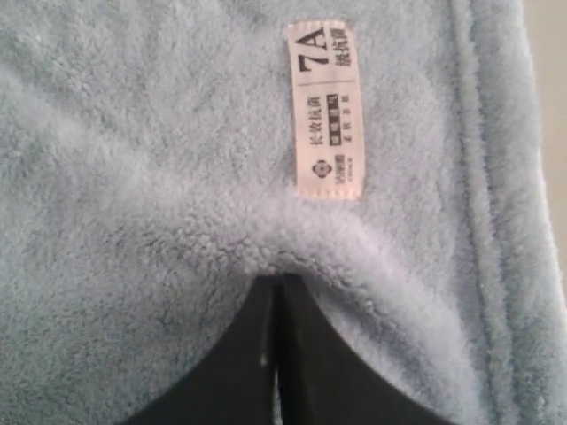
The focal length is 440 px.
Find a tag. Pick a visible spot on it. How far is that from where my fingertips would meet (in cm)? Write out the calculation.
Where the fingertips would meet: pixel (280, 309), depth ≈ 12.0 cm
Tag: pixel (325, 108), depth ≈ 11.9 cm
Forward = object depth − fingertip depth = 11.9 − 12.0 = -0.1 cm
Right of the fingertips ≈ 1.2 cm
Down from the fingertips ≈ -5.5 cm
Total distance = √(forward² + right² + down²) = √((-0.1)² + 1.2² + (-5.5)²) = 5.6 cm
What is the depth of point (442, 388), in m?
0.107
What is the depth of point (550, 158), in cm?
12.0
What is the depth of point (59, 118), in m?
0.119
